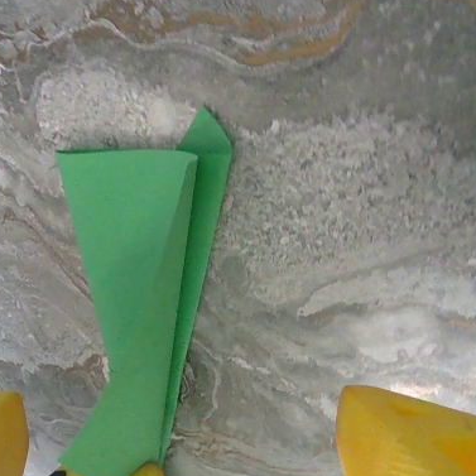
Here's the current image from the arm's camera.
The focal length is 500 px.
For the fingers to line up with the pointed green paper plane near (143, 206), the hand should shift 12 mm to the left.
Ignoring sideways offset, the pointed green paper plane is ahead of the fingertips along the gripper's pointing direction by 88 mm.
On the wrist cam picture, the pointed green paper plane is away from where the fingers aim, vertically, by 5 mm up.
